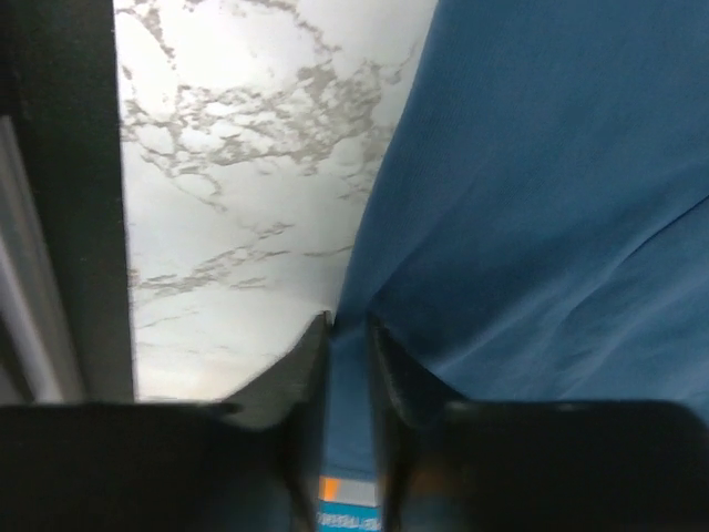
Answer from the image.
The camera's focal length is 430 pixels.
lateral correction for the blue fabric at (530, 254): Right
